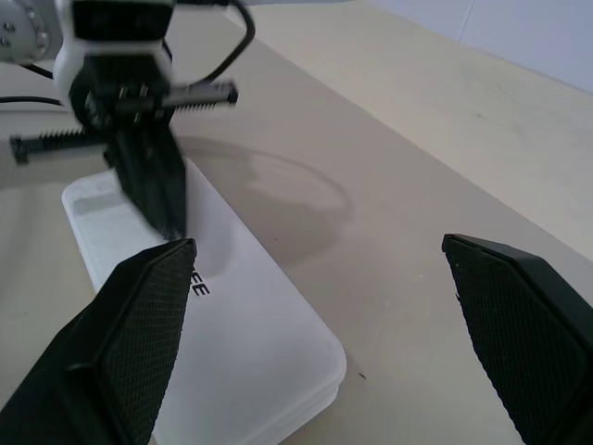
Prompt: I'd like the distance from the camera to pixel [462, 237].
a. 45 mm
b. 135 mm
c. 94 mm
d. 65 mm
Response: c. 94 mm

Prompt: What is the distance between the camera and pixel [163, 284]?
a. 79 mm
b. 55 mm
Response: a. 79 mm

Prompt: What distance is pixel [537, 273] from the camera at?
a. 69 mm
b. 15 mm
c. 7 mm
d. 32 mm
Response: a. 69 mm

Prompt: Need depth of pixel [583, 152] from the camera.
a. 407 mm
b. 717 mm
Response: a. 407 mm

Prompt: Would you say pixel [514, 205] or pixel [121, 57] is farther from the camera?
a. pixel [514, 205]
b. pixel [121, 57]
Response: a. pixel [514, 205]

